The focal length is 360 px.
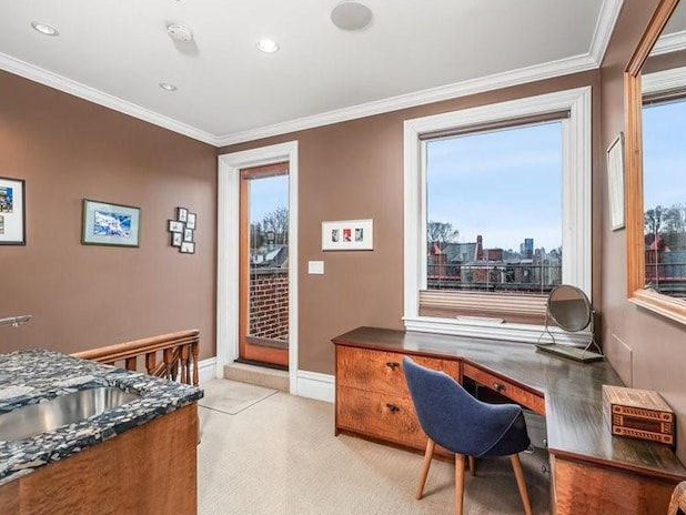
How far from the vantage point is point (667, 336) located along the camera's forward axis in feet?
3.85

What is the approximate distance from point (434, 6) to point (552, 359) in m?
2.07

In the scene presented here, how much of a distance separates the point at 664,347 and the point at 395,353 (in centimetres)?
142

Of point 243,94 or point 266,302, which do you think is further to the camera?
point 266,302

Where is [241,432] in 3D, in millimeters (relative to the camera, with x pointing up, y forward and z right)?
(-1306, 2696, -758)

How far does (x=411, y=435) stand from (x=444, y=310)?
0.97m

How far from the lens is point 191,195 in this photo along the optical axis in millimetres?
3697

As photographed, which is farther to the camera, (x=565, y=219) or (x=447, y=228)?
(x=447, y=228)

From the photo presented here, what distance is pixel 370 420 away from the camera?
98.1 inches

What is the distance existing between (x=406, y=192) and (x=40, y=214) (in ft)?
8.90

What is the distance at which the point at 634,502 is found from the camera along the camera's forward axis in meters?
1.04

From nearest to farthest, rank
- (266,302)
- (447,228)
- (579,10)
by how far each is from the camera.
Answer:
(579,10) < (447,228) < (266,302)

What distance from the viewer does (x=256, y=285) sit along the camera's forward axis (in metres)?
4.01

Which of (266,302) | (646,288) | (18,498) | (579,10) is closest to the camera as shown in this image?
(18,498)

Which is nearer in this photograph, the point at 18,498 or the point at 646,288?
the point at 18,498

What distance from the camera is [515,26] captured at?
2.02 metres

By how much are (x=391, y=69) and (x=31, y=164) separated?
103 inches

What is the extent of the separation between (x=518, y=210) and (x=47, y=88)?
3.54 meters

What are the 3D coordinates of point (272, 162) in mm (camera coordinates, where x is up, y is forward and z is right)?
(1001, 3792, -744)

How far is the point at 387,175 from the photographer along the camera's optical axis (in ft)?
9.91

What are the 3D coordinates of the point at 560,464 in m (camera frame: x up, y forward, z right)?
(-0.65, 1.12, 0.68)

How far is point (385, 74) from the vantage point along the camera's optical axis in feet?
8.43

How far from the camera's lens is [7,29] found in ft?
6.86
